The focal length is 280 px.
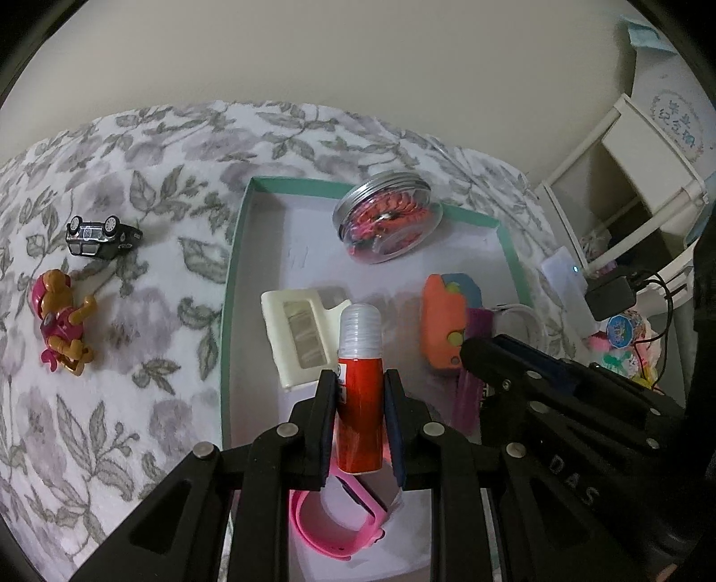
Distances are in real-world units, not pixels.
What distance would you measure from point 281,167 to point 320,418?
0.708 feet

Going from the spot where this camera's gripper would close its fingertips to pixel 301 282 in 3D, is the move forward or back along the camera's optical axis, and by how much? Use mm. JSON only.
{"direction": "forward", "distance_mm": 51}

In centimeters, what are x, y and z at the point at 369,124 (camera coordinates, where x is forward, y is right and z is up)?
(28.8, 1.6, 22.9)

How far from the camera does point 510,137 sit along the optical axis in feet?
1.104

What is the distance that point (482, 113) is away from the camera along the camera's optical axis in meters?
0.304

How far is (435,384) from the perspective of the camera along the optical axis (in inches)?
7.11

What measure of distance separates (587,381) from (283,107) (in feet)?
1.261

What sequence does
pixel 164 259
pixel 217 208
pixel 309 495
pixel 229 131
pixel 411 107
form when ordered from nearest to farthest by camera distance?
1. pixel 309 495
2. pixel 164 259
3. pixel 217 208
4. pixel 229 131
5. pixel 411 107

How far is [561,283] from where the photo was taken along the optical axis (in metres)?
0.268

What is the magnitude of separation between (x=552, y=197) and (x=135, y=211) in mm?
614

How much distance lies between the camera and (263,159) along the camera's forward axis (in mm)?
218

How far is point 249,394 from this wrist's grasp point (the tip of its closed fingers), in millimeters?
65

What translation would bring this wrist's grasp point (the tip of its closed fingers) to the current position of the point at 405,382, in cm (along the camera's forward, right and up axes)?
(4.5, 3.2, -1.4)

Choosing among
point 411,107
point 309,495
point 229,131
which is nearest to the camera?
point 309,495

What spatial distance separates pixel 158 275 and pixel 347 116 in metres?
0.279

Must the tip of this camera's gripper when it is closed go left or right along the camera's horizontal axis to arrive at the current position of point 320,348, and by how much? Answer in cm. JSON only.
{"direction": "left", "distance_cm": 1.9}

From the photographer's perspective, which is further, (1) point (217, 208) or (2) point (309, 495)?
(1) point (217, 208)

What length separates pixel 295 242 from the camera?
191 millimetres

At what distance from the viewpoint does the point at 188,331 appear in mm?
149

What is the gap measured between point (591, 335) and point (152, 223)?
0.511m

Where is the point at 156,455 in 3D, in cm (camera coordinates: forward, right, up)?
(11.4, -11.9, -8.8)

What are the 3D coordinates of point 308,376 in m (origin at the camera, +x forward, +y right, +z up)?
(0.131, -0.024, -0.034)

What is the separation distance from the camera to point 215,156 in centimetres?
20.5

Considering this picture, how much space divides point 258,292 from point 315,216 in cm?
7.8

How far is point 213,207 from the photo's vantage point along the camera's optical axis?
0.183 metres

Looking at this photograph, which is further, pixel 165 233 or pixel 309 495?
pixel 165 233

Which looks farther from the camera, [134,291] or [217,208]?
[217,208]
